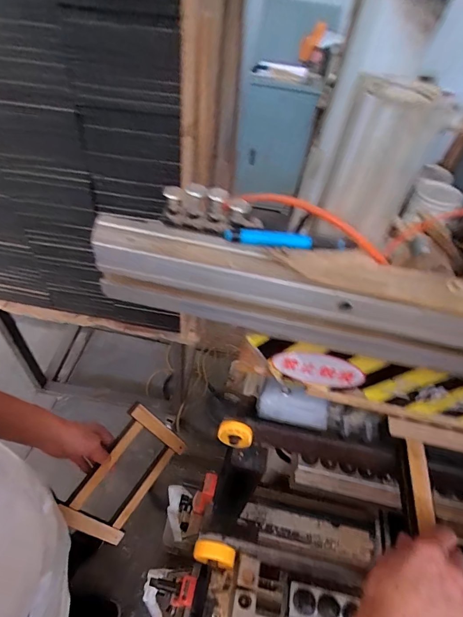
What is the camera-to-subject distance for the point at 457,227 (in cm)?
96.6

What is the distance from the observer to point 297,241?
34.5 centimetres

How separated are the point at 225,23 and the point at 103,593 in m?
1.86

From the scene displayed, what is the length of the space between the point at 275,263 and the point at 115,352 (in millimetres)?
1726

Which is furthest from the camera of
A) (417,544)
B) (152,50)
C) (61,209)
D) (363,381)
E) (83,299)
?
(83,299)

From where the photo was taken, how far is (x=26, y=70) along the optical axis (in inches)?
24.42

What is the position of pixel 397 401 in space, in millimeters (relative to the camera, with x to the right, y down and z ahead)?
(200, 116, 420)

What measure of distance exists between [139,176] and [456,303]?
1.998ft

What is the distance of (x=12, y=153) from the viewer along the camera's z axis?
0.71m

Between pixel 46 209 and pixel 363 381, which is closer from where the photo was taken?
pixel 363 381

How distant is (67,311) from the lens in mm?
1022

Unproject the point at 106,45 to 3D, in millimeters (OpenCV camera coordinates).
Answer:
(-196, -398, 586)

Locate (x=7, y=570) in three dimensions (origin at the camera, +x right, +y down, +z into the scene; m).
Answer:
(-0.193, 0.227, 0.263)

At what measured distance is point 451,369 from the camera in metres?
0.37

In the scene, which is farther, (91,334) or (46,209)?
(91,334)

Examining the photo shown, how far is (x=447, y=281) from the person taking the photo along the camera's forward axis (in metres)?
0.33

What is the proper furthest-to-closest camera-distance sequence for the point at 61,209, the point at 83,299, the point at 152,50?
the point at 83,299
the point at 61,209
the point at 152,50

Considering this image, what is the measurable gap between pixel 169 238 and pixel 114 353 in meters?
1.69

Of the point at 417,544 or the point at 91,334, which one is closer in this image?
the point at 417,544

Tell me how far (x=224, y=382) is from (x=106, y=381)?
2.023 ft

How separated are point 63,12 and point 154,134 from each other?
0.20 meters

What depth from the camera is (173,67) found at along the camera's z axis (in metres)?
0.59

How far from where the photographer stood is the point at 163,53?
580mm
